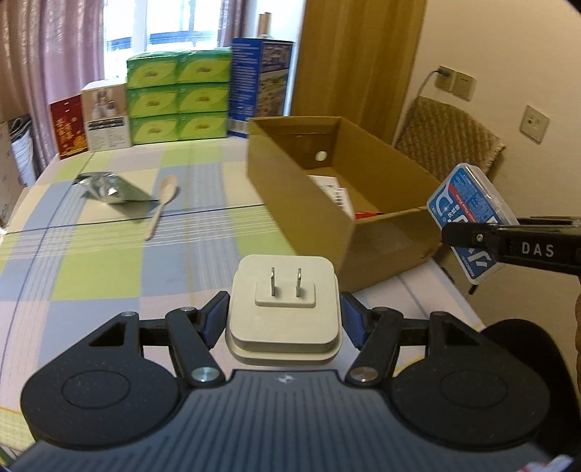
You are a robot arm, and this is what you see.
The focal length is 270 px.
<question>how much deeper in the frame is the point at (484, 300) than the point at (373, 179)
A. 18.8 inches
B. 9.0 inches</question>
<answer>B. 9.0 inches</answer>
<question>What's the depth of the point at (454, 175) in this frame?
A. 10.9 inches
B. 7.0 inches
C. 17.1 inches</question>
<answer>B. 7.0 inches</answer>
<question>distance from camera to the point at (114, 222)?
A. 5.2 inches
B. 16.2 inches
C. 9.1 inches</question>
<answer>B. 16.2 inches</answer>
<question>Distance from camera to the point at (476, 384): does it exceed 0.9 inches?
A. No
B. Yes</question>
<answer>B. Yes</answer>
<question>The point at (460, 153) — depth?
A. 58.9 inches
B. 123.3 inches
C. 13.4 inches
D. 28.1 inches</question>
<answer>D. 28.1 inches</answer>
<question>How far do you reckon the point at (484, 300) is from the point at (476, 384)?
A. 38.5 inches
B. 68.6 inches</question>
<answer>A. 38.5 inches</answer>
